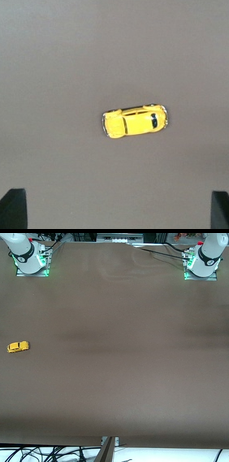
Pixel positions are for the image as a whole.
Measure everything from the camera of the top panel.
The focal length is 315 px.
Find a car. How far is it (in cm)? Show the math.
Location: (135, 121)
Edge pixels: (103, 126), (168, 115)
Apparent span = √((168 − 103)² + (126 − 115)²) = 66 px
Actual span ≈ 11.0 cm
Distance = focal length × actual span ÷ apparent span = 315 × 11.0 ÷ 66 = 52.5 cm
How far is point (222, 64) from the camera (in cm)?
53.7
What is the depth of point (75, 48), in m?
0.539
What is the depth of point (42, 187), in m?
0.571
